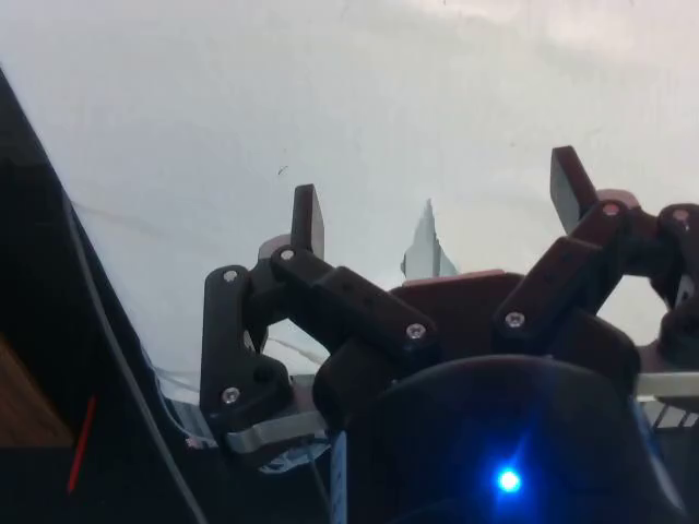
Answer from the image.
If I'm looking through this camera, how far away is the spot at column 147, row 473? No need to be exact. The spot at column 147, row 473 sits about 116 cm away.
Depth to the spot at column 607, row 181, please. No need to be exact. The depth is 67 cm.
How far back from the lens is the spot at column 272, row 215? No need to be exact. It's 70 cm away.
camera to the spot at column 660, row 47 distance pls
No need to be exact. 57 cm, roughly.
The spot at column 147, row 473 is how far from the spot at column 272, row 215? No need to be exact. It's about 67 cm.
